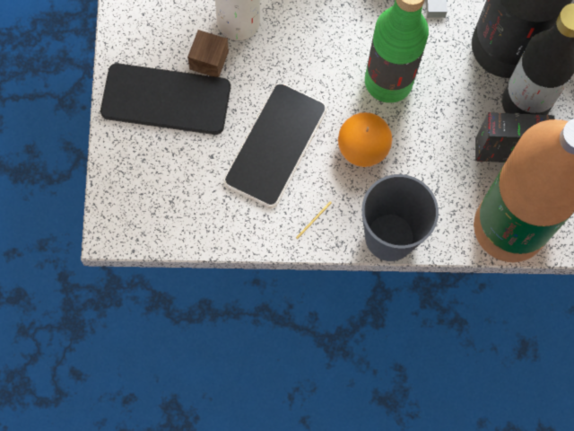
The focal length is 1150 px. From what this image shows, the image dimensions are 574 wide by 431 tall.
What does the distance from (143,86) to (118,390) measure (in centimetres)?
86.4

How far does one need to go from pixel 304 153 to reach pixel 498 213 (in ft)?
0.843

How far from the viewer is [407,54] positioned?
1.261 metres

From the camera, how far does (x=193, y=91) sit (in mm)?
1385

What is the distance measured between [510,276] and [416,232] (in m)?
0.893

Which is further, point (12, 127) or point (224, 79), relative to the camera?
point (12, 127)

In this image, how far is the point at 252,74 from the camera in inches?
55.16

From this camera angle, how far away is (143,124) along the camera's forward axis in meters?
1.377

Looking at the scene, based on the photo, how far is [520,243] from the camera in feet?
4.141

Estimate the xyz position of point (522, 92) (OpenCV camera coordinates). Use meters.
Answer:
(0.270, -0.141, 1.316)

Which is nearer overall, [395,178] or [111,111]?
[395,178]

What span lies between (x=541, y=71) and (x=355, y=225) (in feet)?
0.908

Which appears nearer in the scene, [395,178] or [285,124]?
[395,178]

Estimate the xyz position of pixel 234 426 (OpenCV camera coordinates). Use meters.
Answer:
(-0.095, 0.381, 2.082)

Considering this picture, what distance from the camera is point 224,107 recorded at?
138.0 centimetres

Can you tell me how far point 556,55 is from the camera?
1.227 m

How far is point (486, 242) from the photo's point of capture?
4.334 ft
